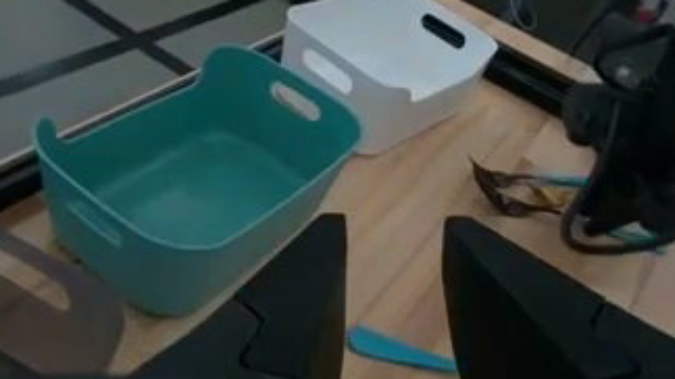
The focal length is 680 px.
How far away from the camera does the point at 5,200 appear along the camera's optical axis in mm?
442

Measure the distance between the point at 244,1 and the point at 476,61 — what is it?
214.9 centimetres

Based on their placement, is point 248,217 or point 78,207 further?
point 248,217

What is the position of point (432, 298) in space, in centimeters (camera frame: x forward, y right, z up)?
(49.6, 6.9, -7.8)

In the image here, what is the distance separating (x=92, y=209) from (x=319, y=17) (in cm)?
33.3

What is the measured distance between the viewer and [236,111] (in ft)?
1.784

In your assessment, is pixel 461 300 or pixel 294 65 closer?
pixel 461 300

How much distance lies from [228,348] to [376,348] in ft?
1.289

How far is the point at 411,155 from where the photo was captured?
0.626 metres

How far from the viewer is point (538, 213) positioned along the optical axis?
2.012 feet

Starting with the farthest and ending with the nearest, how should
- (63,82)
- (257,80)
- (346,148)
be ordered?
(63,82), (257,80), (346,148)

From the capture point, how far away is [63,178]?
0.373 metres

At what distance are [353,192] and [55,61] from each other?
1741 mm

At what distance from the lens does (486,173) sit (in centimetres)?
63.1

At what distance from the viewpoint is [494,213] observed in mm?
596

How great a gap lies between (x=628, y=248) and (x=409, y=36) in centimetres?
32.9

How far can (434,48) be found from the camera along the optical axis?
0.714 m

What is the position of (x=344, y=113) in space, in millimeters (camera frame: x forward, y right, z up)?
(501, 5, 57)

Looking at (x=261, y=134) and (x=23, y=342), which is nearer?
(x=23, y=342)

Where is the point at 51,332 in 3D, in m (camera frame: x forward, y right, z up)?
(0.388, -0.161, -0.080)

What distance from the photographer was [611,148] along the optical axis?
489 mm

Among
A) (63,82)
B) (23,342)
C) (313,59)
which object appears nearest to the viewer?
(23,342)

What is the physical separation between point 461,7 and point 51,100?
1.345 meters
